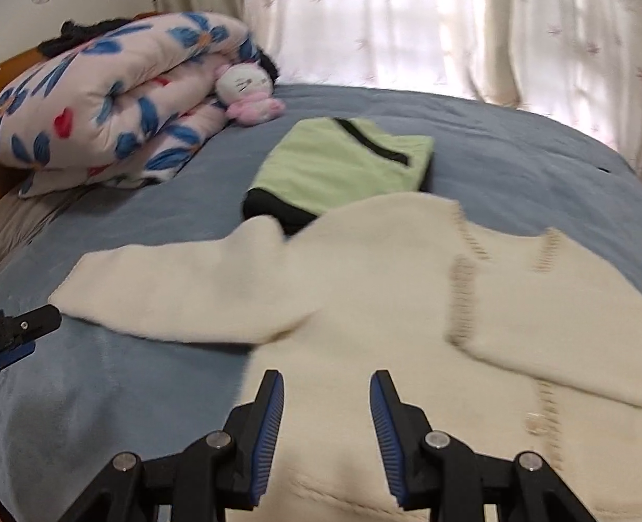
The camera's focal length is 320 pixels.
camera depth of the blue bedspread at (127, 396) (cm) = 25.5
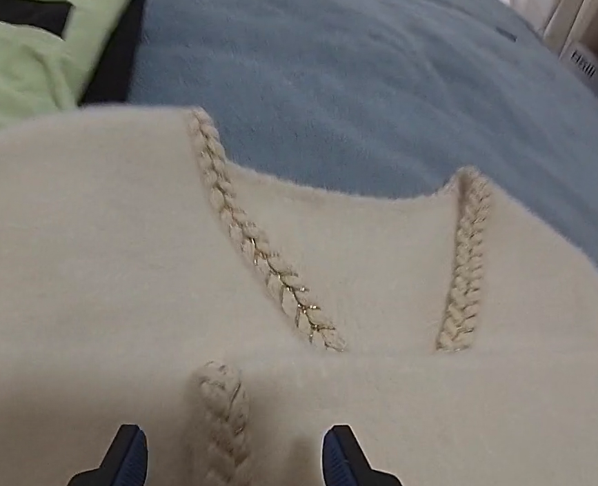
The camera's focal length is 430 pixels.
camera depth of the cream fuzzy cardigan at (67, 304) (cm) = 13.0
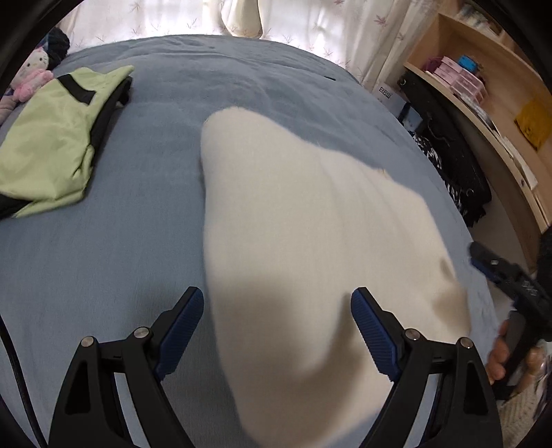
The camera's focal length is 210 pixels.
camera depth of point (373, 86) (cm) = 93.8
